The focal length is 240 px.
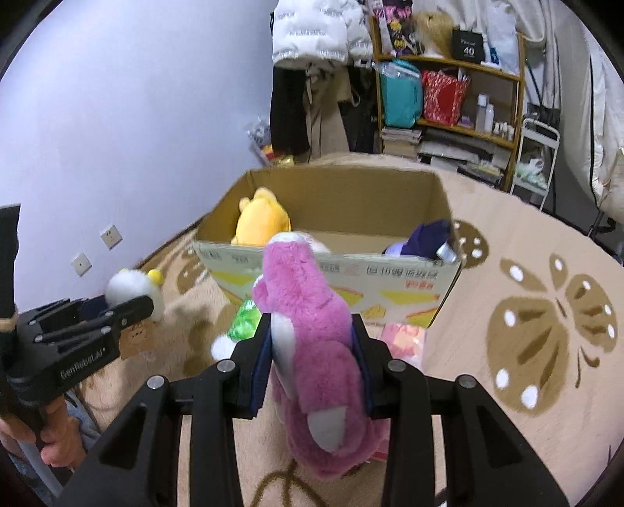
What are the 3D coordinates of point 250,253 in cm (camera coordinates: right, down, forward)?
(-5.0, -0.4, 19.5)

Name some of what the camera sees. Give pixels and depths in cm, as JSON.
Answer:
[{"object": "cardboard box", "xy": [390, 277], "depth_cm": 17.9}]

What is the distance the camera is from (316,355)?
0.266ft

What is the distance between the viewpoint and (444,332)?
221 millimetres

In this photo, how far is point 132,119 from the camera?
0.665m

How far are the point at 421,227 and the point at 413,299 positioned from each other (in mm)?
65

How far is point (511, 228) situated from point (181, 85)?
4.111 ft

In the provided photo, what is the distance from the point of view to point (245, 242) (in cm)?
27.0

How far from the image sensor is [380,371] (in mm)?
74

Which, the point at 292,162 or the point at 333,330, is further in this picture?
the point at 292,162

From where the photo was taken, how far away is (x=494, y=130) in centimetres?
75.2

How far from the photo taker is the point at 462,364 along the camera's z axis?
0.192 meters

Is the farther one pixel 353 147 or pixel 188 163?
pixel 353 147

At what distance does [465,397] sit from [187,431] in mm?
242

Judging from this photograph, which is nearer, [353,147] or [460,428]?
[460,428]

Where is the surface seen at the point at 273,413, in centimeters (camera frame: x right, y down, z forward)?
(-3.5, 14.3, 18.9)

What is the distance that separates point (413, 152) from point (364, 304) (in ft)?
3.482

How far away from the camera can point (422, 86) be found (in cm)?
77.8
